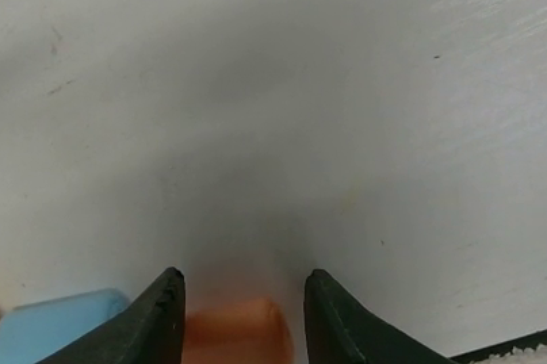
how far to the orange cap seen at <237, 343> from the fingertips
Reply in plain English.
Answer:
The distance from the fingertips to the orange cap seen at <237, 343> is 1.7 centimeters.
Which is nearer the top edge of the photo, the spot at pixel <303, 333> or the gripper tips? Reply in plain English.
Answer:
The gripper tips are nearer the top of the photo than the spot at pixel <303, 333>.
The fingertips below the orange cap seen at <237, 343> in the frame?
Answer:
No.
